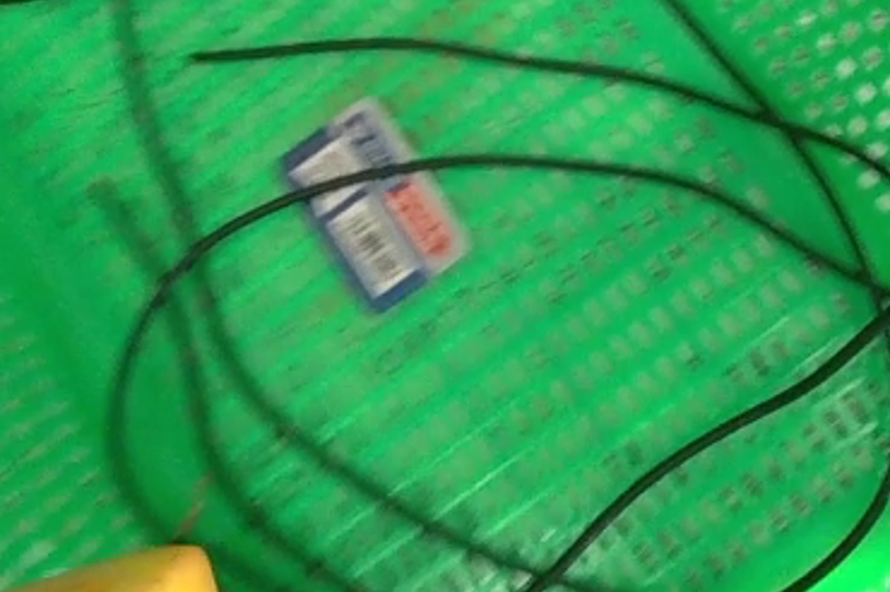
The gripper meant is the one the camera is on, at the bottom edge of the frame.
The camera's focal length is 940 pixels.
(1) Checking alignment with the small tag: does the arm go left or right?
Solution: left
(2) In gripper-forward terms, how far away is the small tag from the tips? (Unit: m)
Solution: 0.166
